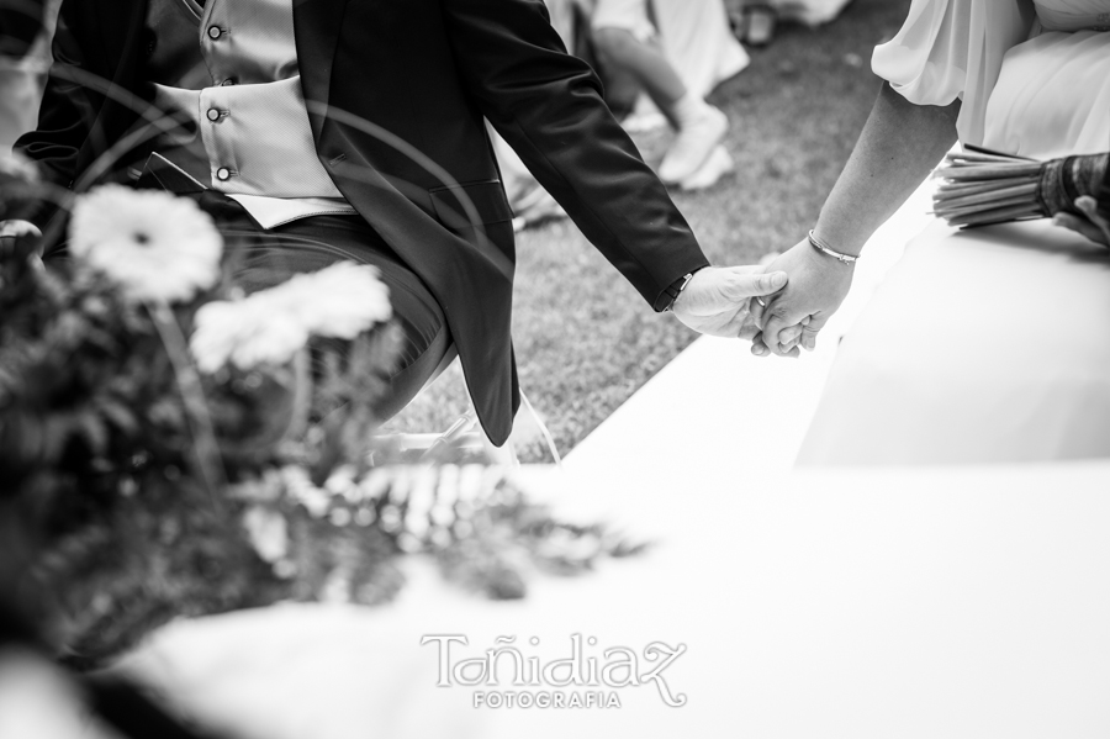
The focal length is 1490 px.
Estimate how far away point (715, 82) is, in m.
3.86
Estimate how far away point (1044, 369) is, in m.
1.09
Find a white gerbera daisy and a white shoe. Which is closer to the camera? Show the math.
White gerbera daisy: pixel (289, 316), depth: about 82.6 cm
White shoe: pixel (693, 146), depth: about 303.5 cm
Comparison: 82.6 < 303.5
Answer: white gerbera daisy
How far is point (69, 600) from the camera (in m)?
0.79
